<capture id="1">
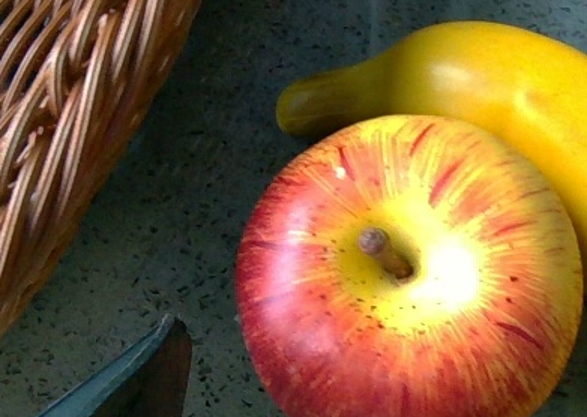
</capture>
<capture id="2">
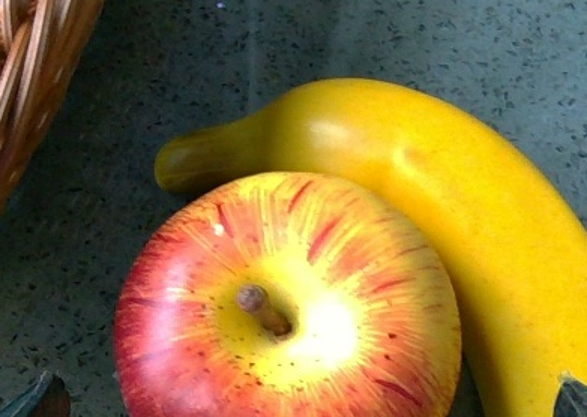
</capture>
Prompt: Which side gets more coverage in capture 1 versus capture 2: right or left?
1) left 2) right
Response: 1

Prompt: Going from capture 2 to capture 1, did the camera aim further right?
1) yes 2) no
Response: 2

